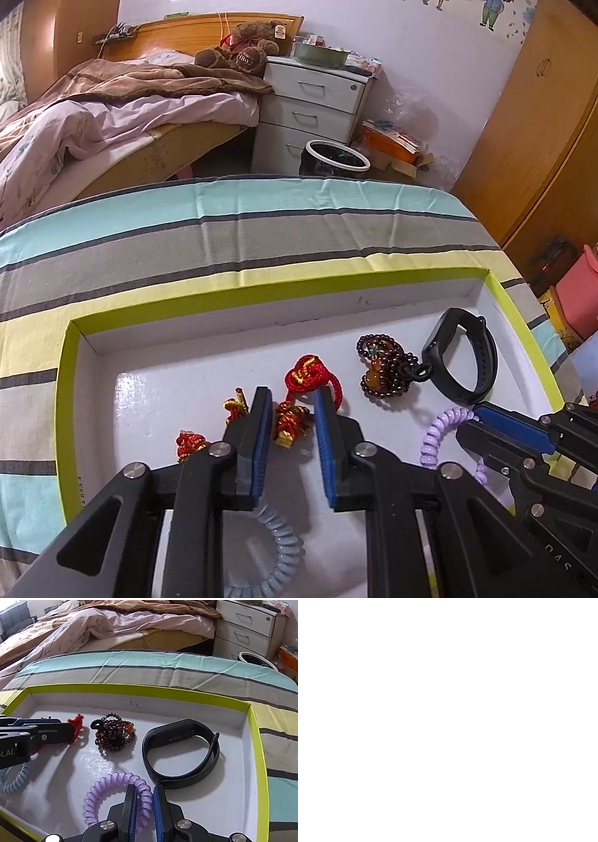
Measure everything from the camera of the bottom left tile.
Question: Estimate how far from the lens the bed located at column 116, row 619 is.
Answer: Approx. 753 mm

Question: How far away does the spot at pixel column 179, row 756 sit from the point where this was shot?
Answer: Approx. 148 mm

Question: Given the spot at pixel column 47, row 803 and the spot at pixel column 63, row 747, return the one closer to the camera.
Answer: The spot at pixel column 47, row 803

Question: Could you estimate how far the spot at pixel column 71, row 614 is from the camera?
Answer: Approx. 1362 mm

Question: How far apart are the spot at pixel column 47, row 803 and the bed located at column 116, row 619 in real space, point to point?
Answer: Approx. 853 mm

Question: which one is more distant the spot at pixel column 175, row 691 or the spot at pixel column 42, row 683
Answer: The spot at pixel column 42, row 683

